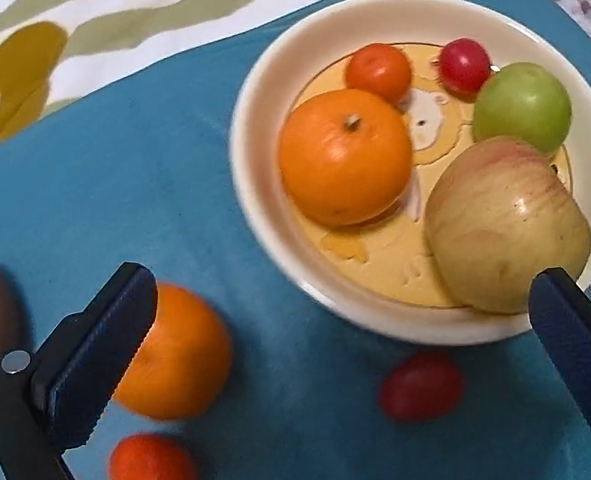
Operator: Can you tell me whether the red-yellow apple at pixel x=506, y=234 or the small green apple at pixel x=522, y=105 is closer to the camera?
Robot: The red-yellow apple.
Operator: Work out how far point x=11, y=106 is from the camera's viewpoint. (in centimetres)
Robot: 47.6 centimetres.
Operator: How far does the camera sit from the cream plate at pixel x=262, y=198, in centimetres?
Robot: 18.8 centimetres.
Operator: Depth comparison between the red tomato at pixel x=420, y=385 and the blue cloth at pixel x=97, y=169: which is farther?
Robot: The blue cloth.
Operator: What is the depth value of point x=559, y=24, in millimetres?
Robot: 250 millimetres.
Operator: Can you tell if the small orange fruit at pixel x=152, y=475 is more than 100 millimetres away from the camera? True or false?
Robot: True.
